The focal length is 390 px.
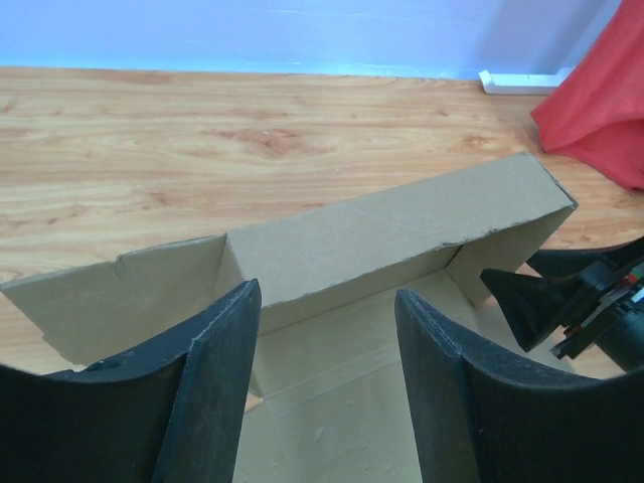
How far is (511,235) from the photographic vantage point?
352 mm

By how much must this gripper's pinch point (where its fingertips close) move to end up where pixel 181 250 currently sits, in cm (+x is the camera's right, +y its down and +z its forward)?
(-8.9, -1.6, 9.2)

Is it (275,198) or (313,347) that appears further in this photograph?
(275,198)

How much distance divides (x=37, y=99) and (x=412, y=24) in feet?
1.790

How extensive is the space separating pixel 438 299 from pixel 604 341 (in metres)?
0.183

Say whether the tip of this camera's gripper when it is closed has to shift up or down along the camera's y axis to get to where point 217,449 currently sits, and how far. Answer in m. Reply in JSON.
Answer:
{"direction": "down", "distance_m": 0.033}

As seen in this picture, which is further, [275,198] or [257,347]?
[275,198]

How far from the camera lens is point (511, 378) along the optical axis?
6.7cm

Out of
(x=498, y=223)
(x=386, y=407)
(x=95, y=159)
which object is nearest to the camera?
(x=498, y=223)

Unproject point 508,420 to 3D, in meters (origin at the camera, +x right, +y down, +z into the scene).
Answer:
(0.026, 0.025, 0.056)

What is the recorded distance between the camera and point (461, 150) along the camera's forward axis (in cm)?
58.8

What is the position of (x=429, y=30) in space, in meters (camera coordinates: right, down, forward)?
(0.161, -0.342, 0.620)

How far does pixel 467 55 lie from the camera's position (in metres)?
0.670

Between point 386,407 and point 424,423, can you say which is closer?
point 424,423

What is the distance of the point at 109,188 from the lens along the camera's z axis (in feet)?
1.510

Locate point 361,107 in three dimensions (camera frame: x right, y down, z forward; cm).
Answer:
(5.2, -21.3, 60.5)

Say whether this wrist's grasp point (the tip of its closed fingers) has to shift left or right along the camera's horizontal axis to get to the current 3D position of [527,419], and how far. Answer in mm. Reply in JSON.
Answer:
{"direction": "right", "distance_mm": 27}

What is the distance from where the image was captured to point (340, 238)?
0.857 ft

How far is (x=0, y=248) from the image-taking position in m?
0.402

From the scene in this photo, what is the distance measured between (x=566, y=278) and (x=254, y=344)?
0.770 ft

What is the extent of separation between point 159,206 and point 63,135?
169 millimetres

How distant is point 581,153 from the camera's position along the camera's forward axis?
602mm

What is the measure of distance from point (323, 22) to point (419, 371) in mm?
598

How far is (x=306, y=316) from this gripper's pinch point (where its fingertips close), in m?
0.261

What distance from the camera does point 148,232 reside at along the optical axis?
0.438m

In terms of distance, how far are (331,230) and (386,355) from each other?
0.641 ft

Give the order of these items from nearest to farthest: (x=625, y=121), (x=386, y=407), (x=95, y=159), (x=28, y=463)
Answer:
(x=28, y=463) < (x=386, y=407) < (x=95, y=159) < (x=625, y=121)
